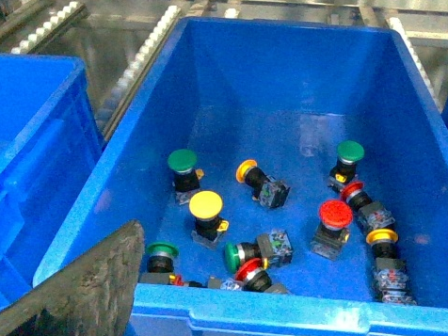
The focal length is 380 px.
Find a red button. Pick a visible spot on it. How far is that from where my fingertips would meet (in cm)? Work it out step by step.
Where the fingertips would meet: at (293, 233), depth: about 10.2 cm
Red button: at (336, 215), depth: about 44.0 cm
Ahead = object depth - fingertip depth = 44.0 - 10.2 = 33.8 cm
Right of the fingertips: about 8.0 cm
Down from the fingertips: about 5.0 cm
Total distance = sqrt(ahead^2 + right^2 + down^2) = sqrt(33.8^2 + 8.0^2 + 5.0^2) = 35.1 cm
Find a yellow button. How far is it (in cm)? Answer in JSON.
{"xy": [206, 204], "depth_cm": 44.8}
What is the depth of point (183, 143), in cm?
60.7
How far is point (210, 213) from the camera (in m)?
0.440
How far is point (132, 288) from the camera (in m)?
0.090
